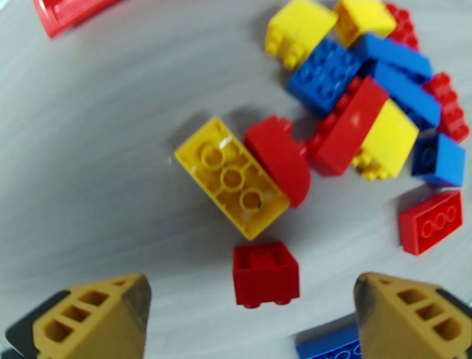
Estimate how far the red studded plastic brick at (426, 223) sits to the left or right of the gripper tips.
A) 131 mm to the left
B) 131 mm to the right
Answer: B
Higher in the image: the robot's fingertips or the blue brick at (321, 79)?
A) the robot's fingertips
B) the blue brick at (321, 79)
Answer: B
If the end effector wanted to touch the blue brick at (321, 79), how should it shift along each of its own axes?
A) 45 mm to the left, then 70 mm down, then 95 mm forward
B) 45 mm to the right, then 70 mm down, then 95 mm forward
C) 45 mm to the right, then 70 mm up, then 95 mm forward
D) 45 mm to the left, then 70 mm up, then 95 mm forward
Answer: C
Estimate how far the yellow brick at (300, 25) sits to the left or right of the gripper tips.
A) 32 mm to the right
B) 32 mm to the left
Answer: A
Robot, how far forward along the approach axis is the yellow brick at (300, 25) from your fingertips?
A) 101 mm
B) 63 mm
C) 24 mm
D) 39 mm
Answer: A
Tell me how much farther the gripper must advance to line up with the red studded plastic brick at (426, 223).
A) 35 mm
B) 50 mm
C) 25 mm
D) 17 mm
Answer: B
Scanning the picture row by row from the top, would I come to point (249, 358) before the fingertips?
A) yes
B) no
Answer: B
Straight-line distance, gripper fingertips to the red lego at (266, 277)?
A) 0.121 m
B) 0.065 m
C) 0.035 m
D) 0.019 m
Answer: D
